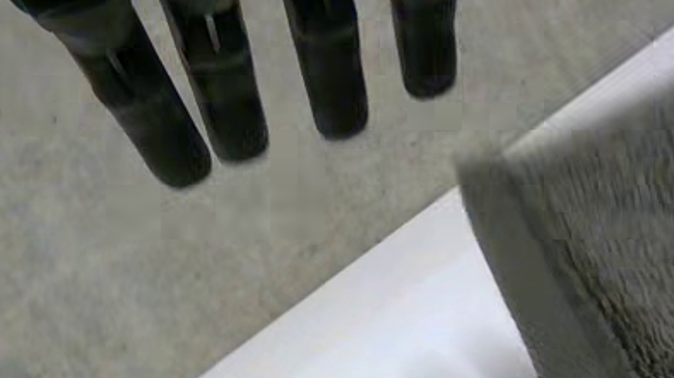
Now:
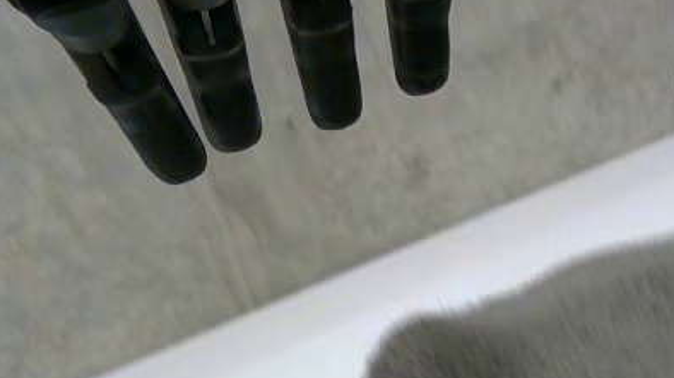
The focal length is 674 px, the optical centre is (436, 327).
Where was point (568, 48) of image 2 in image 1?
out of view
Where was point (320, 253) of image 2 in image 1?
[648, 6]
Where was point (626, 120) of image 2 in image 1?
out of view
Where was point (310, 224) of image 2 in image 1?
out of view
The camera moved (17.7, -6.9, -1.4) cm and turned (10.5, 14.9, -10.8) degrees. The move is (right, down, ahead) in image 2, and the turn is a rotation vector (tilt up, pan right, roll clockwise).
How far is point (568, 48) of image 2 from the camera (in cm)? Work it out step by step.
Match in image 1: out of view, so can't triangulate
Depth by eye: about 75.8 cm
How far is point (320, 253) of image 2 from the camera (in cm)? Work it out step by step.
Match in image 1: (648, 6)
Lens distortion: small
With the camera's turn undone = (648, 6) rotated by (-10.5, -14.9, 10.8) degrees = (498, 183)
Disparity in x = 498 - 320 = 178 px
Pixels from centre = 498 - 436 = 62 px
Depth = (focal length * move right - pixels from centre * move ahead) / disparity = (674 * 17.7 - 62 * (-1.4)) / 178 = (11929.8 - (-86.8)) / 178 = 12016.6 / 178 = 67.5 cm
